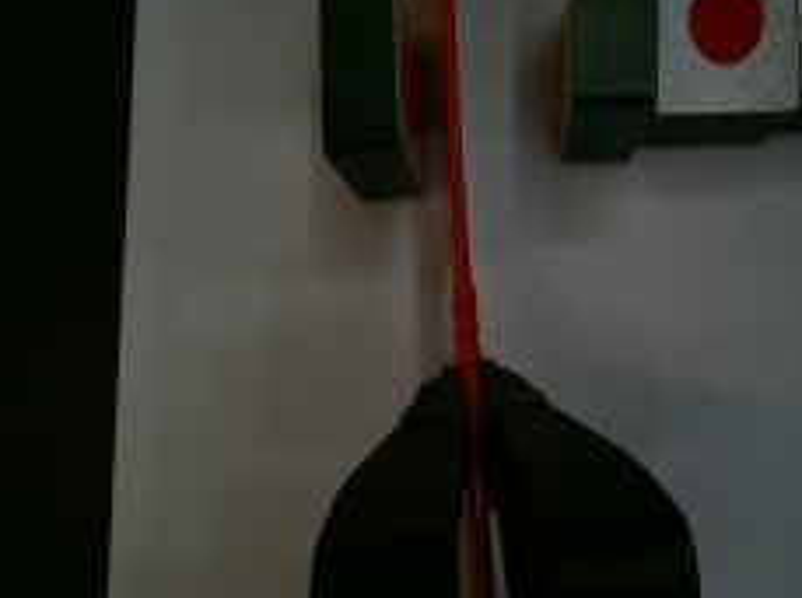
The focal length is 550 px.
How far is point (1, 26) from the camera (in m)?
0.174
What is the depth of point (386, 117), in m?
0.122
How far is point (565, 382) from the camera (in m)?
0.146
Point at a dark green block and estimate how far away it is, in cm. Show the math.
Pixel: (611, 19)
Edge pixels: (565, 38), (656, 41)
Span in the image = √((656 − 565)² + (41 − 38)²) = 91 px
Real span ≈ 1.9 cm
Distance = focal length × real span ÷ span in the image = 550 × 1.9 ÷ 91 = 11.5 cm
